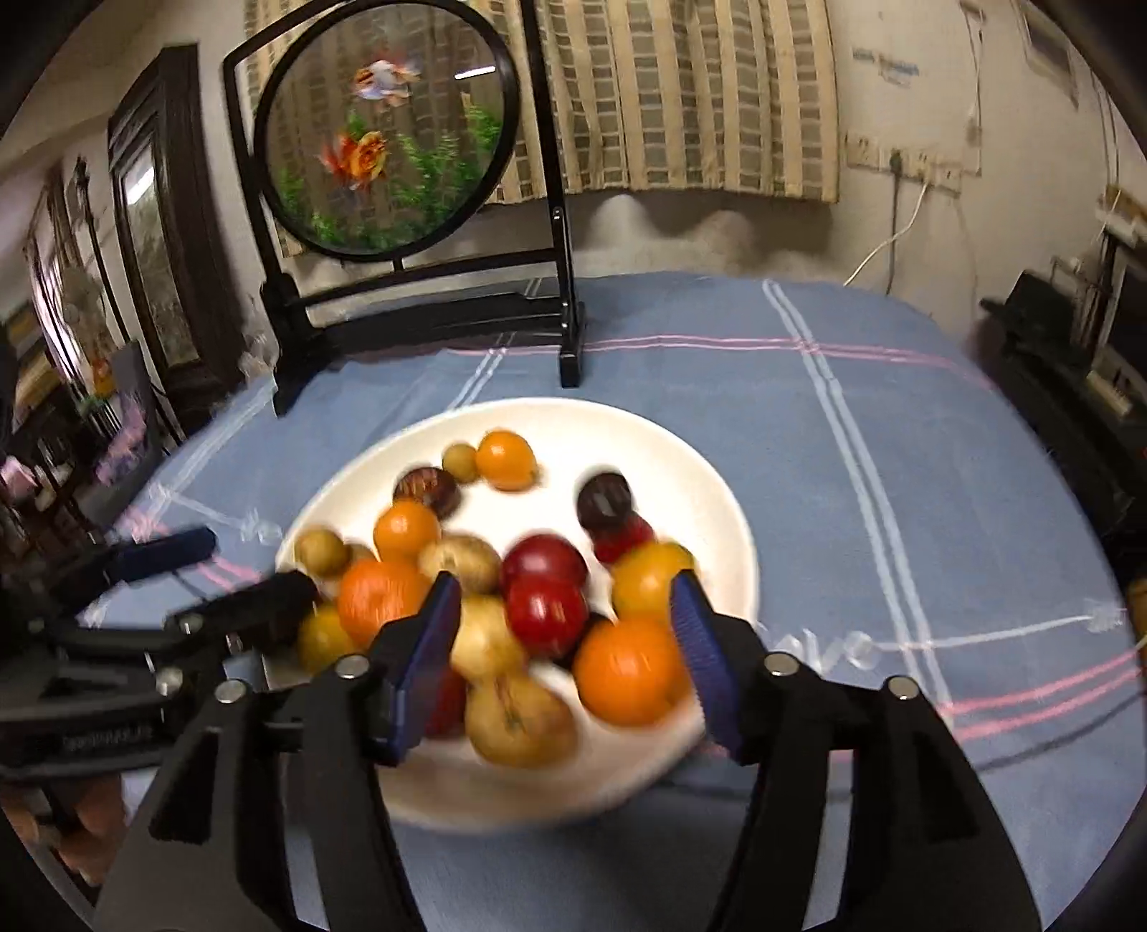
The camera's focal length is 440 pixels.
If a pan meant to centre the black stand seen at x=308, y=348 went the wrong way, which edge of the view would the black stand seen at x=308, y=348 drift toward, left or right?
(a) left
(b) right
a
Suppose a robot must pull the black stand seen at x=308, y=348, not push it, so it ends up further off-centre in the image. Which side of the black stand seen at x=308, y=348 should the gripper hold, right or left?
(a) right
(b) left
b
